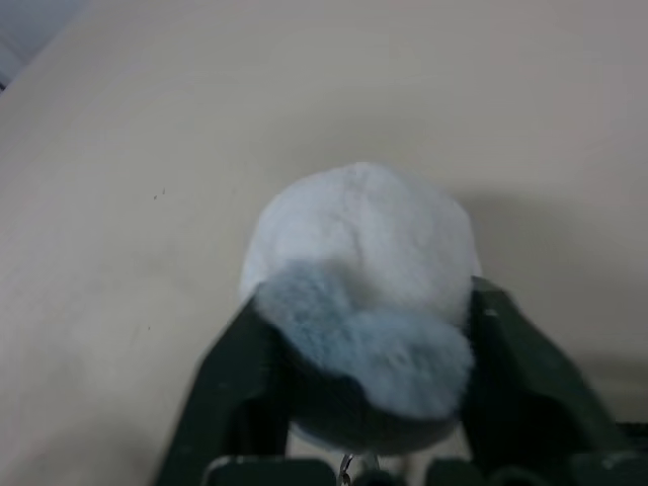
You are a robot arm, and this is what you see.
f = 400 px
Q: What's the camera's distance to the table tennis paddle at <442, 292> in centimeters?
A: This photo doesn't show any table tennis paddle.
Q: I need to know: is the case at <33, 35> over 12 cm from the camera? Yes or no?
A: I can't see the case here.
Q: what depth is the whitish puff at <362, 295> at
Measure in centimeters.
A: 7.0 cm.
